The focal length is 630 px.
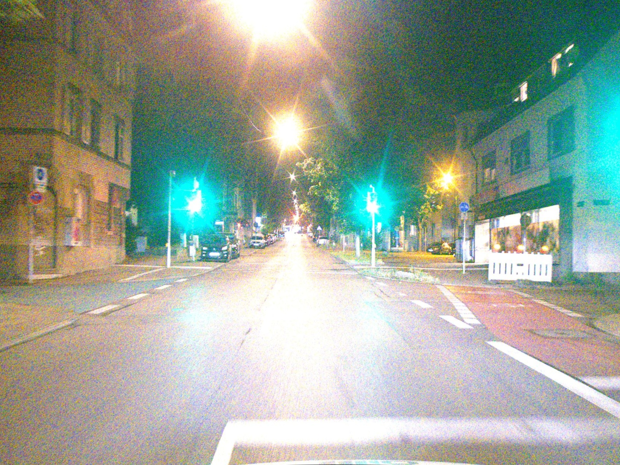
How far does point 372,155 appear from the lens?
3633cm

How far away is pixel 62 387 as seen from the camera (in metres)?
6.59

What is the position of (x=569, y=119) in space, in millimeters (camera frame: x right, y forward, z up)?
(10230, 24266, 4227)

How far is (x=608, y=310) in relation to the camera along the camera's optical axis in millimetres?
13168

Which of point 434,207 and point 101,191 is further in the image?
point 434,207

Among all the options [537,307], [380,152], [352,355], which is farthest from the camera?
[380,152]

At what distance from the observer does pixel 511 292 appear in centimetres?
1813

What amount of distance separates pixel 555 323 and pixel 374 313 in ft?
11.2

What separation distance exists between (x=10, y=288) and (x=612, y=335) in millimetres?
16584

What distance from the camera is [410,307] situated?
13.6 m

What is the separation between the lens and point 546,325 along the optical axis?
10.9 m

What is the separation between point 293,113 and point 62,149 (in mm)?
31282

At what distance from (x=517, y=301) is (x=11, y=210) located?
17.2 meters

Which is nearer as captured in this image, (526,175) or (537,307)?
(537,307)

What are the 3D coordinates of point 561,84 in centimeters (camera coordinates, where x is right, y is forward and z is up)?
(964, 2355, 540)

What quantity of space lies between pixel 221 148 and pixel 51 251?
129 ft

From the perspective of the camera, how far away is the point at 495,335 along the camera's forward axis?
973 cm

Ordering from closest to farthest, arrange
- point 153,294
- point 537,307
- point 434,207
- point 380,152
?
point 537,307, point 153,294, point 380,152, point 434,207

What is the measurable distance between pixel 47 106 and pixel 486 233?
78.8 ft

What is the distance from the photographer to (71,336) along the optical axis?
10.2 m

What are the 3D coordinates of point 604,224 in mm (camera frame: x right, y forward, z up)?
(10666, 22242, 266)

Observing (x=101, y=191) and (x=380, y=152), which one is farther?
(x=380, y=152)

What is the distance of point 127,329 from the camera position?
10.6 meters
